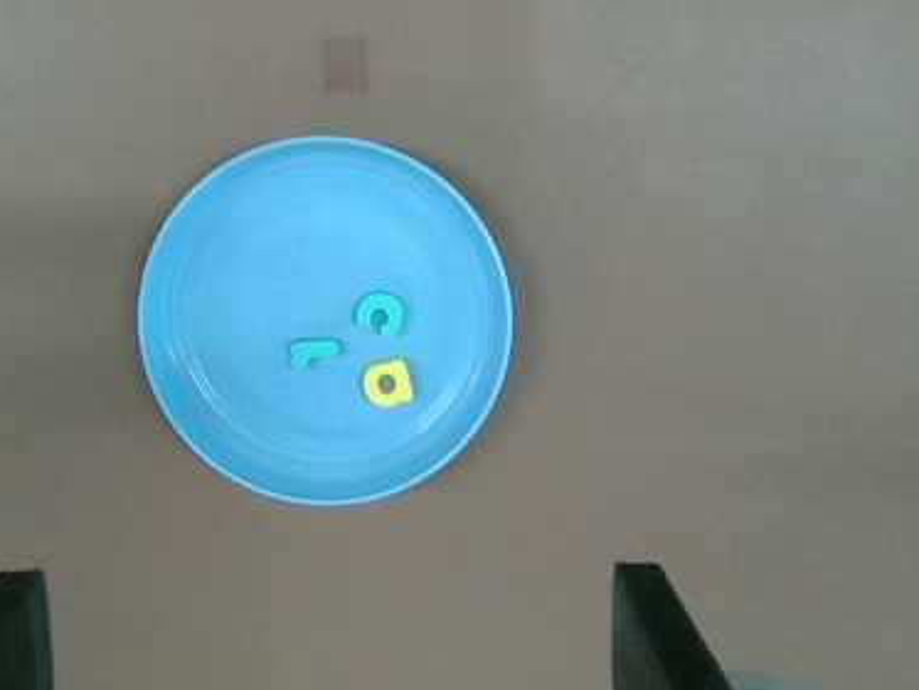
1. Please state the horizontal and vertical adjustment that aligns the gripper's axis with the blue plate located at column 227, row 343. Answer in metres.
left 0.08 metres, then down 0.03 metres
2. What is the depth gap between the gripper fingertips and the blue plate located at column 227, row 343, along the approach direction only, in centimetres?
35 centimetres
